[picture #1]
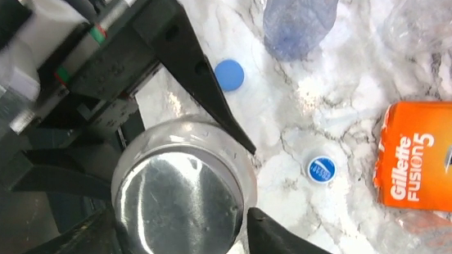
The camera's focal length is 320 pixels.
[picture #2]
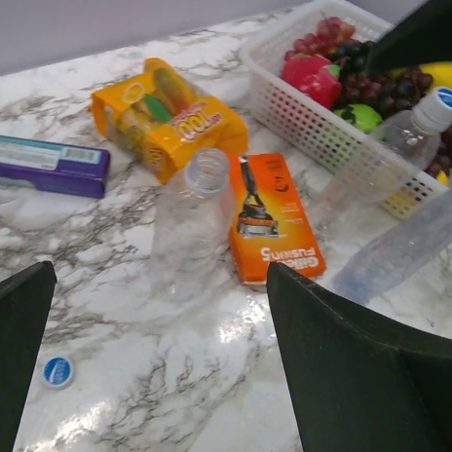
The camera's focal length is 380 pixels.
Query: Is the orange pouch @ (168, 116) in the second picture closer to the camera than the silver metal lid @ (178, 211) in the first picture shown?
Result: no
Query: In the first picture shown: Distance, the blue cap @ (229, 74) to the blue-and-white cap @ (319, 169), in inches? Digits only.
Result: 5.4
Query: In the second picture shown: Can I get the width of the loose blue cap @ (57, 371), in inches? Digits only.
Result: 1.1
